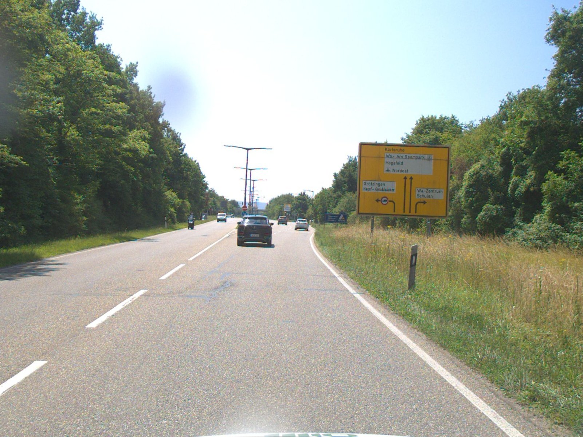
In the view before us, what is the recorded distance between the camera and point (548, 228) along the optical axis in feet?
118

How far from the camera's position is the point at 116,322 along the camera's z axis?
814cm

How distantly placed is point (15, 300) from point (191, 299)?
300 centimetres

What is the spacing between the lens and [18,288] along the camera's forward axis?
38.3 feet

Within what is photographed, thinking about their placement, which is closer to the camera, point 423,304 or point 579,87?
point 423,304

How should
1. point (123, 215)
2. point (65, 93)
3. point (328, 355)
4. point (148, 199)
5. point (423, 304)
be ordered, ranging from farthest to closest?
point (148, 199) → point (123, 215) → point (65, 93) → point (423, 304) → point (328, 355)

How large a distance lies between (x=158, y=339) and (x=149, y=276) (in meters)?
7.26

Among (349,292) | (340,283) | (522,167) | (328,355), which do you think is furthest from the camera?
(522,167)

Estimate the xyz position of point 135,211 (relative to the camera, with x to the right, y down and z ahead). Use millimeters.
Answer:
(-14922, -688, 55930)

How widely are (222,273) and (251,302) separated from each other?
16.4 ft

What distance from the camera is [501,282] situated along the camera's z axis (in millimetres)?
12974

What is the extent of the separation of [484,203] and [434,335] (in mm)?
37888

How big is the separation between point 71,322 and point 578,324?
22.0ft

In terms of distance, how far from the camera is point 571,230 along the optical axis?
34.6m

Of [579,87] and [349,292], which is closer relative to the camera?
[349,292]

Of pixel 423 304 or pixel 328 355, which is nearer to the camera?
pixel 328 355

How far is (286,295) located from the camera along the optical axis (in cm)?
1153

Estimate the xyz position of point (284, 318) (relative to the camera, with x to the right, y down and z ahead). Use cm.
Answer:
(-11, 145, 894)

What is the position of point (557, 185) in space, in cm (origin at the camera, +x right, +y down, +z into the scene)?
(1602, -191, 3584)

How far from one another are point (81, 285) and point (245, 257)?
958cm

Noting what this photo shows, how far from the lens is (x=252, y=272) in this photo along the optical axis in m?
15.9

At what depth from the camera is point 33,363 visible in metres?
5.94

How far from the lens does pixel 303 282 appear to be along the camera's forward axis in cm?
1392
